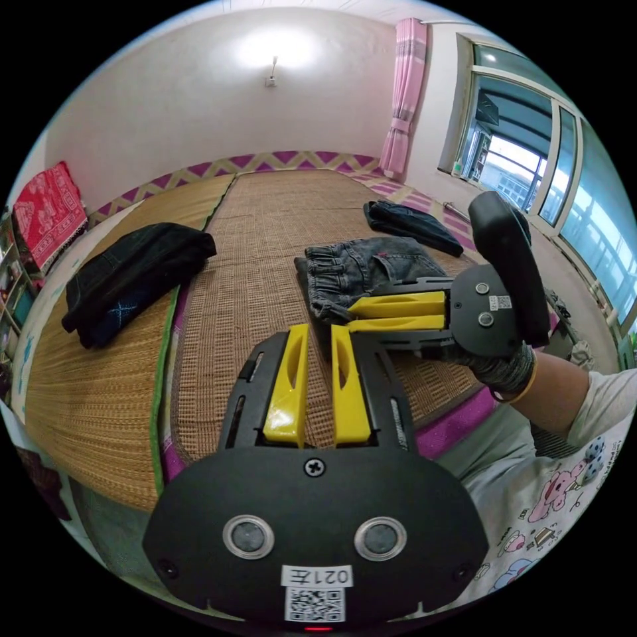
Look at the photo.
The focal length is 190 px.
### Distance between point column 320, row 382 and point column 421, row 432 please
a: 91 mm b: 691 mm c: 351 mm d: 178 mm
d

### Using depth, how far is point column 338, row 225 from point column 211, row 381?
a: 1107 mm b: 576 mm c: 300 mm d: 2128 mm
b

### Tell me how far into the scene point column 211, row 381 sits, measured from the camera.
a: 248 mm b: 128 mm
a

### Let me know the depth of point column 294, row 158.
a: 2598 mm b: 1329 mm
b

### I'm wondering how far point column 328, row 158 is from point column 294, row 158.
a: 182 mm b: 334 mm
b

